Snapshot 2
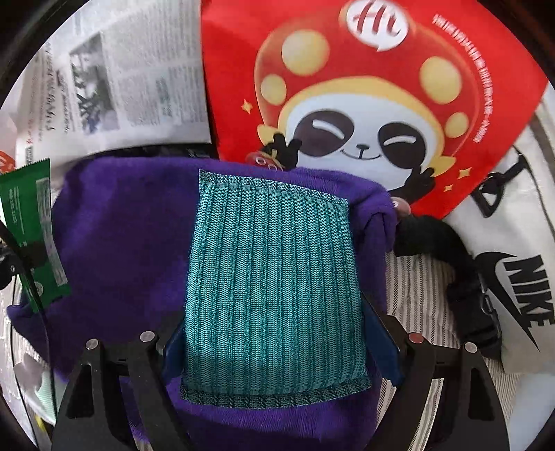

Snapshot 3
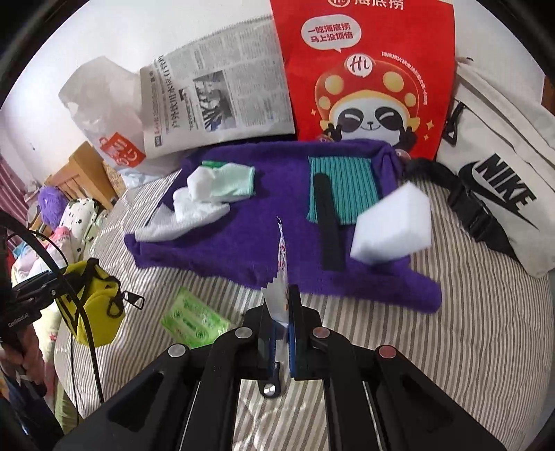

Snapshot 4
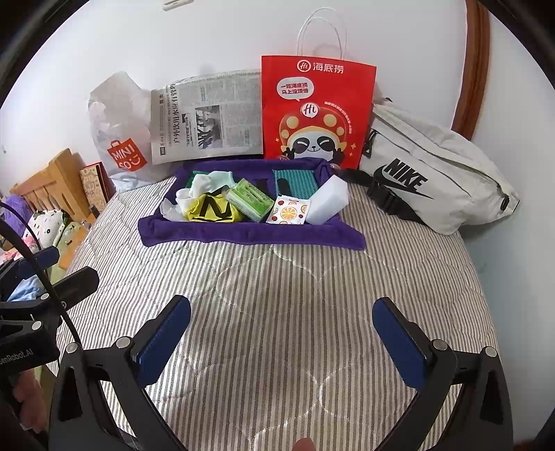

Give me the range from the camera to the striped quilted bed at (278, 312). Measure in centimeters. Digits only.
27.5

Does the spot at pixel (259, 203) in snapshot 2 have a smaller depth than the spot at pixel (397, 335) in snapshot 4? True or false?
false

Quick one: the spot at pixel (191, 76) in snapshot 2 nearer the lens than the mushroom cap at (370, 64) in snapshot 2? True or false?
false

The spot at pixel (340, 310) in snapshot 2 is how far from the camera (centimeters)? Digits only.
9.4

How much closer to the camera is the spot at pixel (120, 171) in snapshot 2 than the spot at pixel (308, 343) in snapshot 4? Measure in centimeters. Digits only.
8.4

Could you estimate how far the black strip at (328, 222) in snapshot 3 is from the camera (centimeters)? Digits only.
23.2

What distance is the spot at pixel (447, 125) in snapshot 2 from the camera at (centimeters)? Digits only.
9.2

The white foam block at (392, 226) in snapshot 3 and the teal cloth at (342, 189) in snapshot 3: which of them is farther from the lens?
teal cloth

